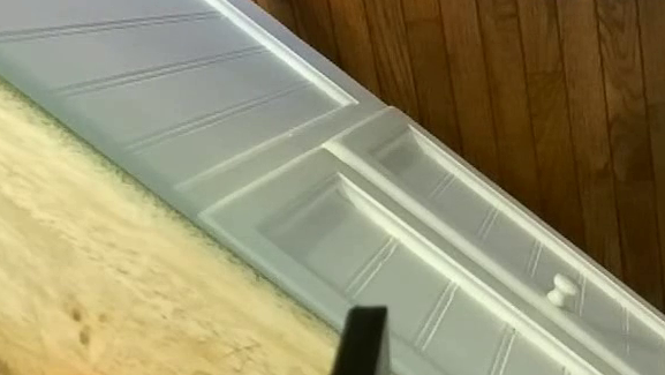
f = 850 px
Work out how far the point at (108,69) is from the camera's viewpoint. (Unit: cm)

About 57.2 cm.

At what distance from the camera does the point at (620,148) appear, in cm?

About 119.4 cm.

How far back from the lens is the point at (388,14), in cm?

About 126.5 cm.

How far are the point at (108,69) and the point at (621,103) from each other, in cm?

About 82.3 cm.

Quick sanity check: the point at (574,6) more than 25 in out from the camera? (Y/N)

Y.

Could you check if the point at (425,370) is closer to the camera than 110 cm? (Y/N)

Y.

